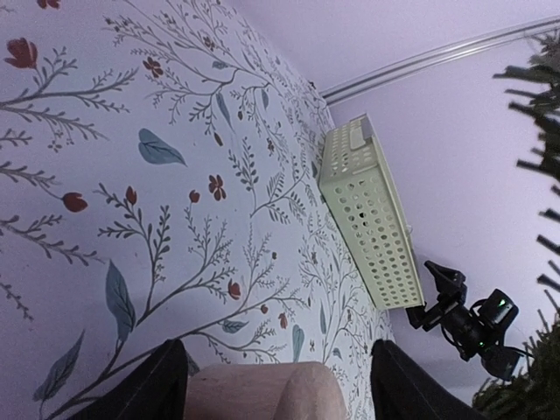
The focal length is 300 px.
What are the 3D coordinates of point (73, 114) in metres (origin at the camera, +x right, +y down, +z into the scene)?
(-0.082, -0.037, 0.097)

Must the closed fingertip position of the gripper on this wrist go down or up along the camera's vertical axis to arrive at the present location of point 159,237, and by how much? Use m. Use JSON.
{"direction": "up", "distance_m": 0.038}

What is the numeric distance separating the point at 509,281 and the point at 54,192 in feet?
2.55

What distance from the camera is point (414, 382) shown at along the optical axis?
0.06m

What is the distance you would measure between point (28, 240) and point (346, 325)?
0.32 meters

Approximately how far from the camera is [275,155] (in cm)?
27.2

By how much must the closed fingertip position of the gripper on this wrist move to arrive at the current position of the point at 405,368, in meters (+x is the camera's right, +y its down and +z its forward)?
(0.036, -0.006, -0.023)

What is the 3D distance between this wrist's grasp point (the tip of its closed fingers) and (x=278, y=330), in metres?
0.10

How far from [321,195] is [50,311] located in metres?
0.33

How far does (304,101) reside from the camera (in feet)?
1.46

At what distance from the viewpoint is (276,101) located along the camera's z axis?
1.073 feet

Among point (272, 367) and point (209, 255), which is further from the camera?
point (209, 255)

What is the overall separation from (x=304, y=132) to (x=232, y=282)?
274 millimetres

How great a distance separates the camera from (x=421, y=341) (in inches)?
24.17

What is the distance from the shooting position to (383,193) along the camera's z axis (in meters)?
0.34

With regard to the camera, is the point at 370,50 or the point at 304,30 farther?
the point at 370,50

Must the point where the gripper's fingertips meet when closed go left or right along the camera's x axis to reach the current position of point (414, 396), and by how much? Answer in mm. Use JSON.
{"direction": "right", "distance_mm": 36}

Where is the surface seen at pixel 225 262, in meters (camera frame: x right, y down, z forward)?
(-0.029, 0.031, 0.161)

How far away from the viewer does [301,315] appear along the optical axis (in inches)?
8.70

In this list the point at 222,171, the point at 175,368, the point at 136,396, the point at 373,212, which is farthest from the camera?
the point at 373,212

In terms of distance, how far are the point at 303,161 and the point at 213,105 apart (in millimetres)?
164

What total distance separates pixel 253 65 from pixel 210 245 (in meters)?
0.22

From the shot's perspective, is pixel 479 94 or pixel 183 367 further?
pixel 479 94

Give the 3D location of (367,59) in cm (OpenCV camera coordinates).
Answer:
(19.2, -31.1, 56.2)

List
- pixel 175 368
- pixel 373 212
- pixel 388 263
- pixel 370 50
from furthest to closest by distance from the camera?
pixel 370 50 → pixel 388 263 → pixel 373 212 → pixel 175 368

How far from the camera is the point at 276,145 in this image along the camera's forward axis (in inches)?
11.14

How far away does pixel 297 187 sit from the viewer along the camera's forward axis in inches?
11.70
